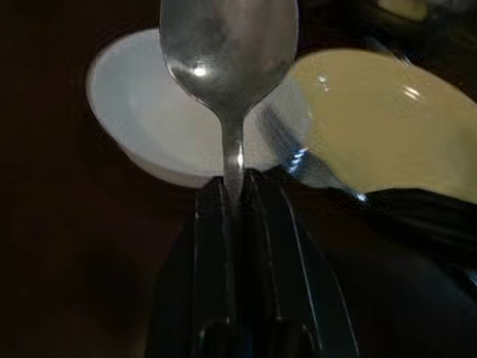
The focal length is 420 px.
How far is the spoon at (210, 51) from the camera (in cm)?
12.5
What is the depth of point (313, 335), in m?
0.063
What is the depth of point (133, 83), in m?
0.310
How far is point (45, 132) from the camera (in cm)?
30.2
